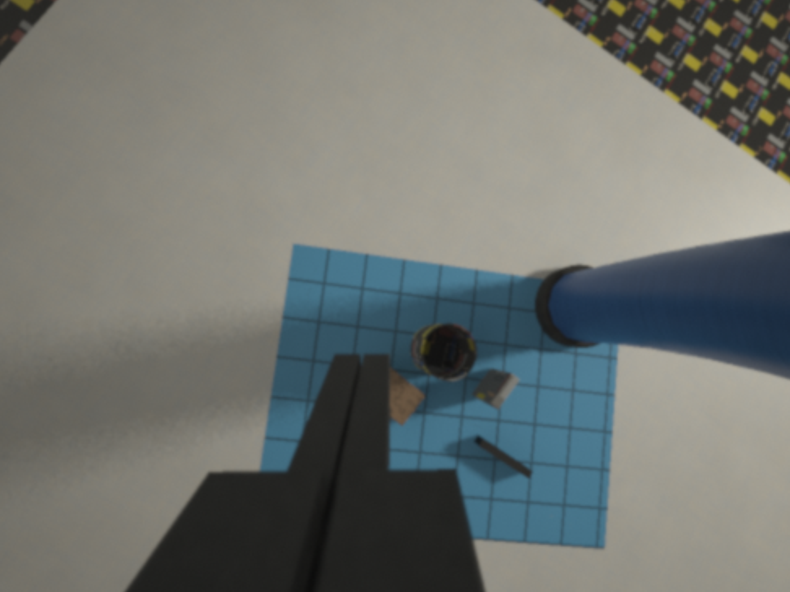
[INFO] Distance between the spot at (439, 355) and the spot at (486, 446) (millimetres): 102 mm
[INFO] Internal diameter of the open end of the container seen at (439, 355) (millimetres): 49 mm
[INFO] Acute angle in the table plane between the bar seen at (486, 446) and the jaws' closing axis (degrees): 34 degrees
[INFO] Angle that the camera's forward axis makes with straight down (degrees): 8 degrees
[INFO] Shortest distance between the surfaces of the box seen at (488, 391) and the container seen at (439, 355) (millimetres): 34 mm
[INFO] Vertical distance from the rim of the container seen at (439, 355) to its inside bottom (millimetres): 57 mm
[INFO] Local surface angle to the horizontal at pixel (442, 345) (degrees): 0 degrees
